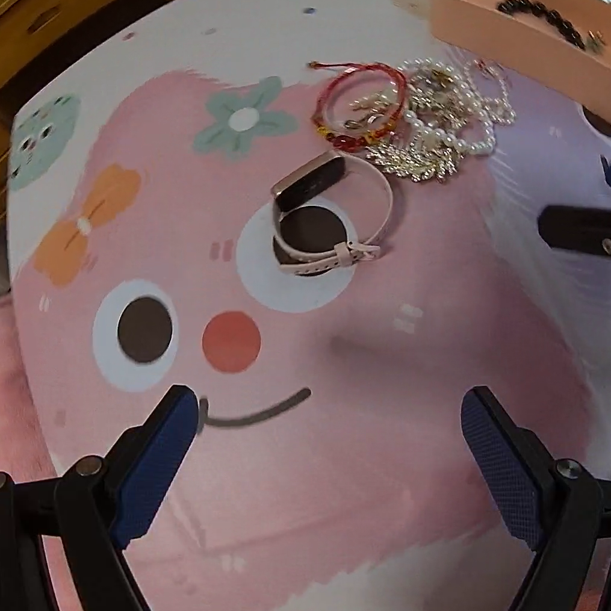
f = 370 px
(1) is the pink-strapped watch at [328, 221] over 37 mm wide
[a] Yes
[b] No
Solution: [a]
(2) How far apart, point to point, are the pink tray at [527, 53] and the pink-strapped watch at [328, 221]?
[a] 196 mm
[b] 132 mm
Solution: [a]
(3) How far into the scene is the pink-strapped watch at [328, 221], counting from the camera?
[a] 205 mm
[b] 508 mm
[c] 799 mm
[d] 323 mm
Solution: [a]
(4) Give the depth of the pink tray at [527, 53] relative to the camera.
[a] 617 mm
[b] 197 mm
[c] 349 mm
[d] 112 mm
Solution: [b]
